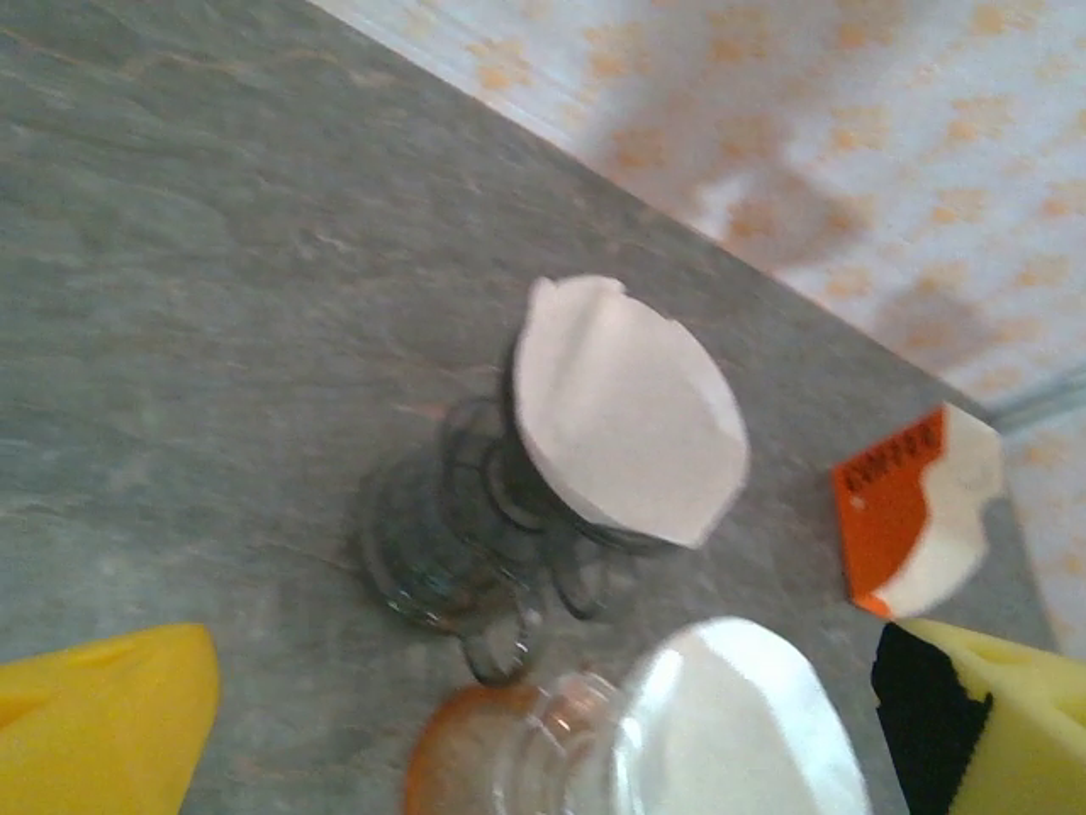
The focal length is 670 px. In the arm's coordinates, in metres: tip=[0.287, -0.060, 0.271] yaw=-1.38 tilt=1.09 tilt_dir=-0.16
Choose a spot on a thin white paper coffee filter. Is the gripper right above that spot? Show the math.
Thin white paper coffee filter: pixel (628, 411)
Going straight down, the gripper lands at: (216, 751)
Error right in the image: about 0.086 m
Error up in the image: about 0.105 m
Image right, in the arm's axes = (cos(yaw), sin(yaw)) = (cos(-1.38), sin(-1.38)) = (0.190, -0.982)
Image up, in the arm's axes = (-sin(yaw), cos(yaw)) = (0.982, 0.190)
Move = error right * image right + error up * image up = 0.086 * (0.190, -0.982) + 0.105 * (0.982, 0.190) = (0.119, -0.065) m
Goal = tip + move = (0.287, -0.060) + (0.119, -0.065) = (0.406, -0.125) m
Distance to move = sqrt(0.119^2 + (-0.065)^2) = 0.136 m
Lined up (within 0.02 m)? 0.136 >= 0.02, so no
